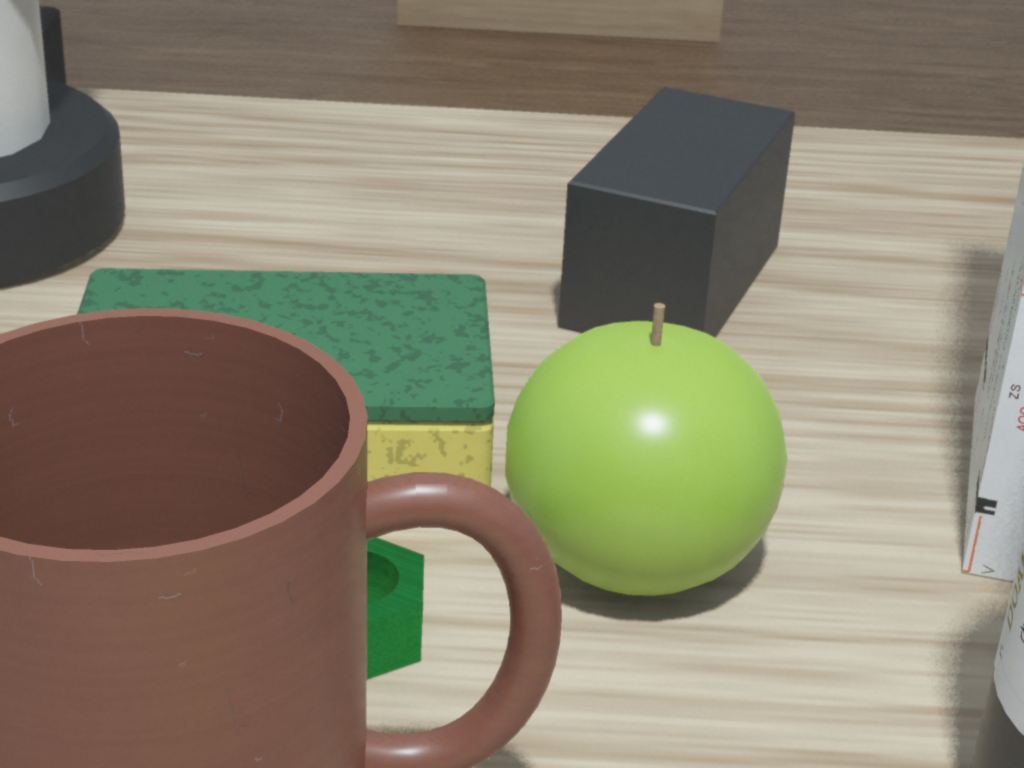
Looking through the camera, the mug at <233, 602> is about 28.1 cm away.
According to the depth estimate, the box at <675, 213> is 51.7 cm from the camera.
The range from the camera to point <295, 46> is 265.8 cm.
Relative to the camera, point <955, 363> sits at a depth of 54.4 cm.
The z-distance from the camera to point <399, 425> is 45.0 cm.
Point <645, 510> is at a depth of 40.1 cm.
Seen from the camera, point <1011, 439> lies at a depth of 42.8 cm.
